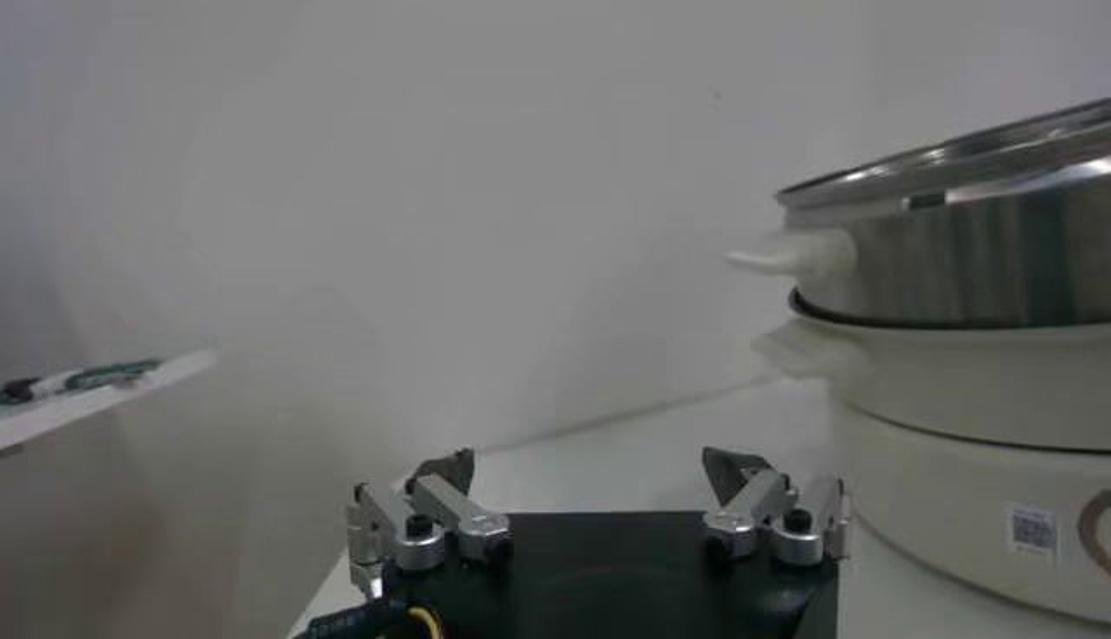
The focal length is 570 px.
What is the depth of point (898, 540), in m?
0.319
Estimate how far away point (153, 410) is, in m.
0.677
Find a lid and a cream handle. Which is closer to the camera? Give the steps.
Lid: pixel (1063, 138), depth ≈ 20.7 cm
Cream handle: pixel (801, 254), depth ≈ 29.5 cm
Comparison: 20.7 < 29.5
Closer to the camera: lid
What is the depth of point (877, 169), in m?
0.432
